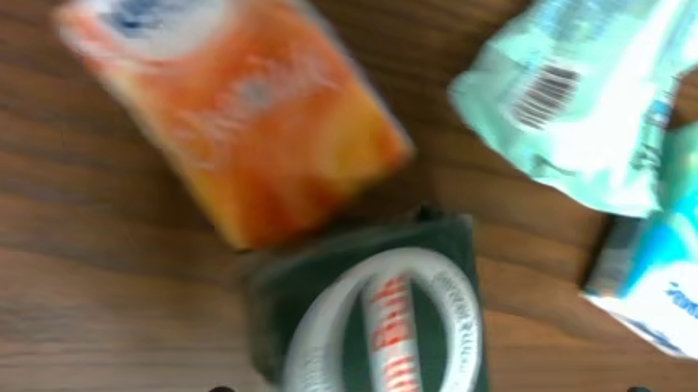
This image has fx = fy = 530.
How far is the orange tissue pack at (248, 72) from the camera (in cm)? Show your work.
Real span ≈ 5.0 cm
Edges: (153, 143), (321, 19)
Span in pixels = √((321 - 153)² + (143 - 19)²) = 209 px
Distance = focal length × real span / span in pixels = 530 × 5.0 / 209 = 12.7 cm
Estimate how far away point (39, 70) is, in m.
0.135
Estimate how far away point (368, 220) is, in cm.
16.7
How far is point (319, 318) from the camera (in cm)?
13.3
